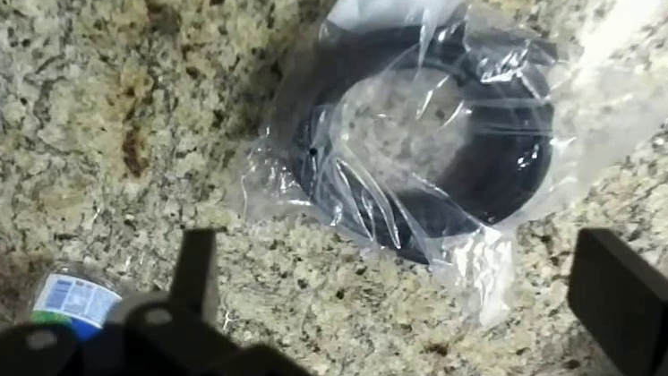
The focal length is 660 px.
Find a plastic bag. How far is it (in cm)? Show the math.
Location: (441, 133)
Endpoints: (287, 56), (557, 207)
Span in the image = sqrt((557 - 287)**2 + (207 - 56)**2) = 309 px
Real span ~ 17.2 cm
Depth = focal length * real span / span in the image = 660 * 17.2 / 309 = 36.7 cm
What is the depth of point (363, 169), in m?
0.349
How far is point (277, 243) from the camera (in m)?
0.396
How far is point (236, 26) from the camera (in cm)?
32.2
